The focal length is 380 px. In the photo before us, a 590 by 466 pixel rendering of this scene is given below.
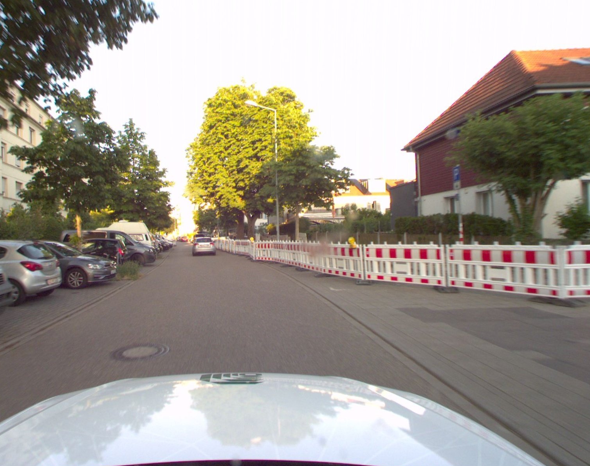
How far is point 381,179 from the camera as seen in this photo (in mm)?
56151

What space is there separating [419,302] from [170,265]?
12752mm

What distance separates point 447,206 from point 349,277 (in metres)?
11.0

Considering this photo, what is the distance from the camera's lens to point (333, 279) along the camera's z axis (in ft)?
39.0

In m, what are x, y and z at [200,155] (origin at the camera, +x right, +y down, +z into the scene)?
(-9.05, -7.28, 34.72)

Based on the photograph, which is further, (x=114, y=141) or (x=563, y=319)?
(x=114, y=141)

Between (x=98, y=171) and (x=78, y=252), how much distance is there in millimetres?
4879

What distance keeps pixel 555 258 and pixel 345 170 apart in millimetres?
13881

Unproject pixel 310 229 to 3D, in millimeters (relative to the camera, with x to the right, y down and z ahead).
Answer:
(1111, -298, 34593)

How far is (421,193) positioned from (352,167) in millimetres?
4279

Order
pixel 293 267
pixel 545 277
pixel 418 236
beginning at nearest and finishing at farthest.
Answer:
pixel 545 277 → pixel 293 267 → pixel 418 236

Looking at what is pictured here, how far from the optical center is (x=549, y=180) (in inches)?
505

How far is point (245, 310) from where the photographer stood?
23.6 feet

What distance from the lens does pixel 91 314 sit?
6919 millimetres

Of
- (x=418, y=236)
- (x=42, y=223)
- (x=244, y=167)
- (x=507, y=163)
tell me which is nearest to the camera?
(x=507, y=163)

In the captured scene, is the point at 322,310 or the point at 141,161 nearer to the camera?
the point at 322,310

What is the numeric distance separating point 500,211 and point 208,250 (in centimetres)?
1777

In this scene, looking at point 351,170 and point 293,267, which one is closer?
point 293,267

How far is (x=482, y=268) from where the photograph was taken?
14378mm

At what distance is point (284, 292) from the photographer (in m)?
9.43

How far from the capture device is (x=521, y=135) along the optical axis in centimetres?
1260

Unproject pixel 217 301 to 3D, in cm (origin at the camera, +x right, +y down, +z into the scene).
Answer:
(-168, 144, 785)

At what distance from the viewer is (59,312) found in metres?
6.95
